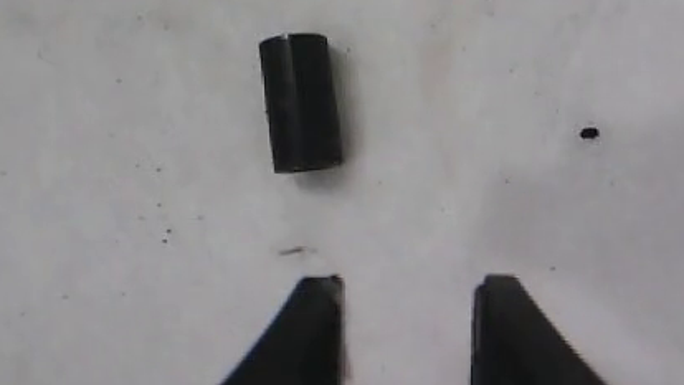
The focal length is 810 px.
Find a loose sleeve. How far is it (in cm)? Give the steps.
Position in the image: (299, 103)
Edges: (293, 33), (310, 170)
Size in the image = √((310 - 293)² + (170 - 33)²) = 138 px
True size ≈ 3.5 cm
Depth = focal length · true size / size in the image = 810 · 3.5 / 138 = 20.5 cm
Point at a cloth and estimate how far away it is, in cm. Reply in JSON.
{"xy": [666, 4], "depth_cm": 20.5}
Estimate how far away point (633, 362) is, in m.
0.200
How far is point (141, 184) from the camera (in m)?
0.224
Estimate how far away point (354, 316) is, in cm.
21.2
